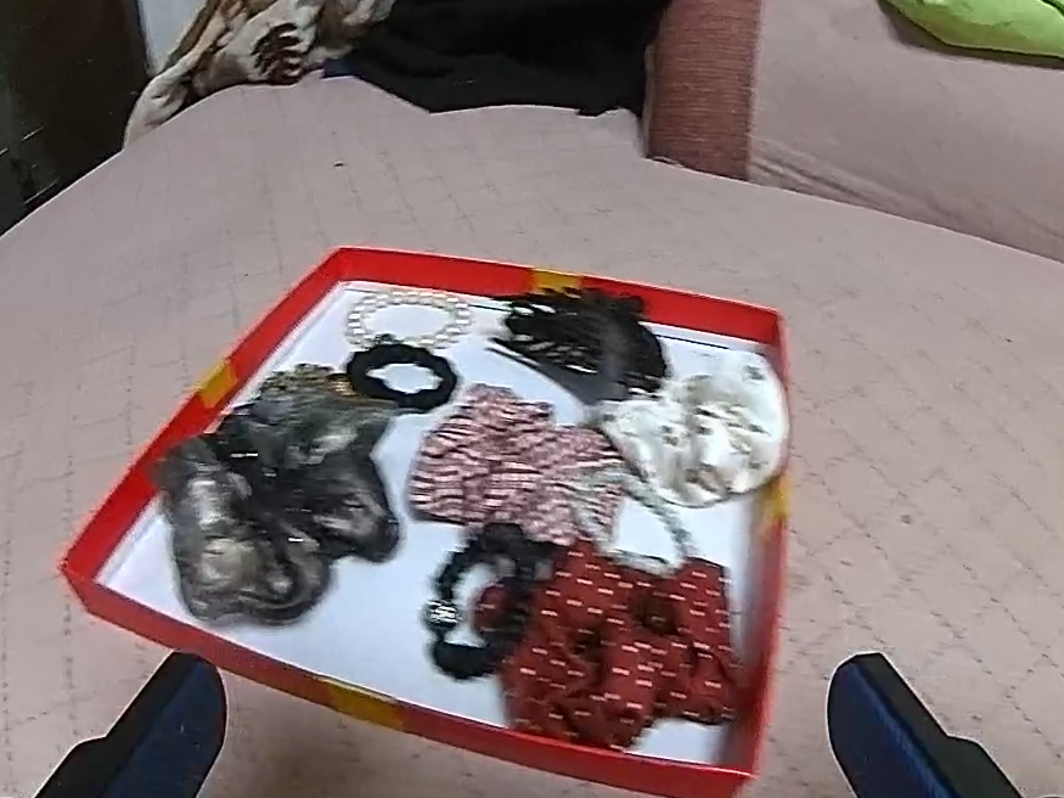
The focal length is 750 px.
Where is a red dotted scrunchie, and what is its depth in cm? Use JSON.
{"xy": [620, 656], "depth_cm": 22.1}
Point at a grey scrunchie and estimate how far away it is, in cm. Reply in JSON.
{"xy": [268, 511], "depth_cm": 25.8}
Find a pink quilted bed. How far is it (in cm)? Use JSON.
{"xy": [1022, 511], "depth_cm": 32.2}
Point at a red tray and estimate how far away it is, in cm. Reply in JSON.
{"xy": [748, 534], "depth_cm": 30.7}
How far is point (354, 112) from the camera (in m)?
0.679
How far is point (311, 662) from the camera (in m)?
0.258
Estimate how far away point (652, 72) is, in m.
0.655
